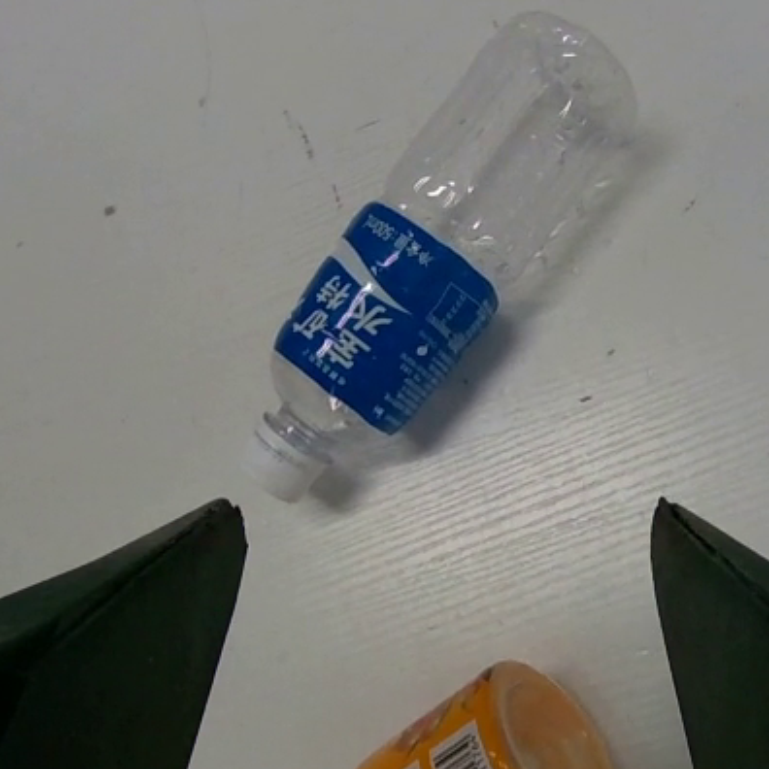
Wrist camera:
Question: Which object, the blue-labelled bottle or the white cap at 286,472, has the smaller real-world dimensions?
1) the white cap
2) the blue-labelled bottle
Answer: 1

Question: What horizontal direction, left or right, takes the white cap at 286,472 to the blue-labelled bottle in this picture?
1) right
2) left
Answer: 1

Question: Ignoring horizontal offset, is the blue-labelled bottle down or up from the white cap at 286,472 in the frame?
1) down
2) up
Answer: 2

